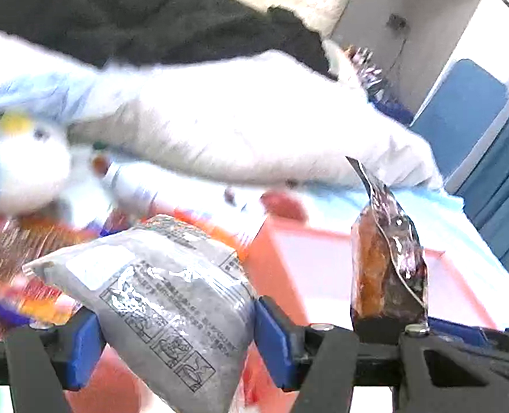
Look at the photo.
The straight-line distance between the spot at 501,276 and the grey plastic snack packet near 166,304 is 112.0 centimeters.
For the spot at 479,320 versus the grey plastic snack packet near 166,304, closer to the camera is the grey plastic snack packet near 166,304.
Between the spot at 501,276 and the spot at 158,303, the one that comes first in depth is the spot at 158,303.
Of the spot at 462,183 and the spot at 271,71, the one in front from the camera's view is the spot at 271,71.
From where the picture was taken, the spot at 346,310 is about 61.2 centimeters away.
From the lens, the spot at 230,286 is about 14.2 centimeters away.
